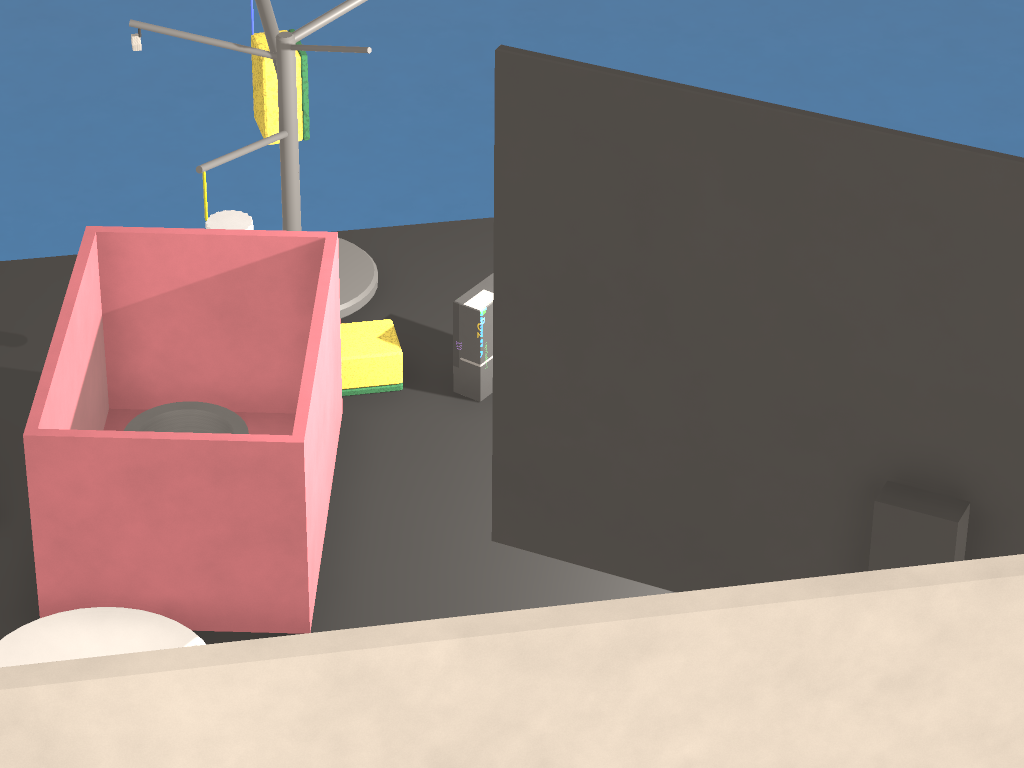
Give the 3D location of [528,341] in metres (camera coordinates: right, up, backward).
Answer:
(0.011, 0.028, -2.024)

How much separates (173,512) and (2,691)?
21.31 inches

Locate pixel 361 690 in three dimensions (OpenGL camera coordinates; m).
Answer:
(-0.085, -0.173, -1.731)

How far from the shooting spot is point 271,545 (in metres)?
2.231

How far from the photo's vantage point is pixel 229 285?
8.049 ft

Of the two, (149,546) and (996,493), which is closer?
(996,493)

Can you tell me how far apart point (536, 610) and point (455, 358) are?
80.1 centimetres

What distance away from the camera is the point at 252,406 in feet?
8.252

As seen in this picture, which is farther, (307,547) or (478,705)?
(307,547)

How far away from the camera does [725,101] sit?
6.127ft

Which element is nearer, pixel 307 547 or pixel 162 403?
pixel 307 547

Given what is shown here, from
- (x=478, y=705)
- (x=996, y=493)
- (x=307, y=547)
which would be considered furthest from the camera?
(x=307, y=547)

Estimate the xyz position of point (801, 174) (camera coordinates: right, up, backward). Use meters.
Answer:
(0.176, 0.127, -1.870)

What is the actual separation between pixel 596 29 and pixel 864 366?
3.045 meters

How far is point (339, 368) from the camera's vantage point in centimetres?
248.3

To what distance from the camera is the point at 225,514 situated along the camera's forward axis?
221.8 cm

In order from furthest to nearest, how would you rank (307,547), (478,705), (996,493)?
(307,547)
(996,493)
(478,705)

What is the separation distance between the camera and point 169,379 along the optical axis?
250.4cm

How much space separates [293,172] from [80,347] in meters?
0.331

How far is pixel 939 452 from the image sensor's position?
1928mm

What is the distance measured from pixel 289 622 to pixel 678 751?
21.14 inches

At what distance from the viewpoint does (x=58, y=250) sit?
4310 millimetres

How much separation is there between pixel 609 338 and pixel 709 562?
17.3 centimetres
